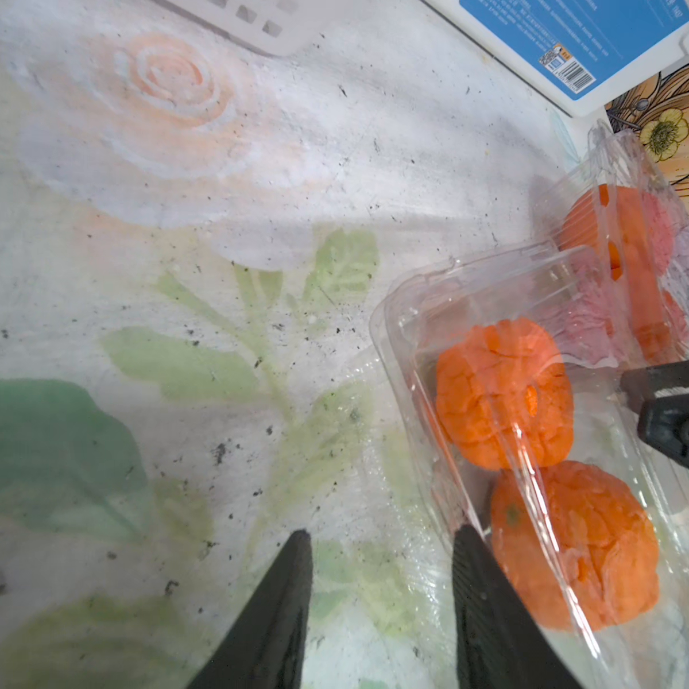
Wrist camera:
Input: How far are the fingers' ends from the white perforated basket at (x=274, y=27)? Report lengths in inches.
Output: 7.0
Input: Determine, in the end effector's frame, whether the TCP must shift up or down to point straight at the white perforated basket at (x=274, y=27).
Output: up
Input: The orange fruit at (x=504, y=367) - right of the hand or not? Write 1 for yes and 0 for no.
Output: 1
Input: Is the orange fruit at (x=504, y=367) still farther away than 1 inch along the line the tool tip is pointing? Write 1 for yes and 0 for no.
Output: 1
